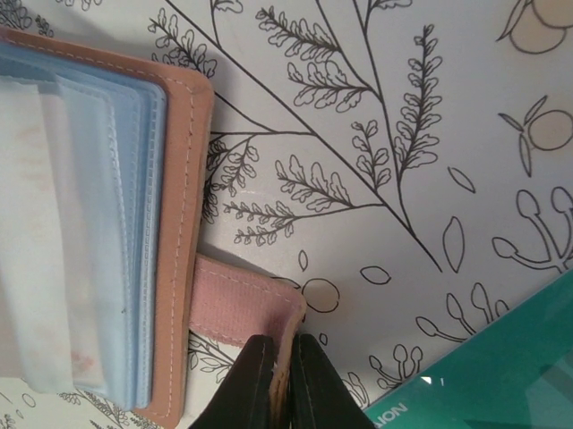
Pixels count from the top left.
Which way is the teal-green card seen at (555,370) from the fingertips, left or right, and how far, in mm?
54 right
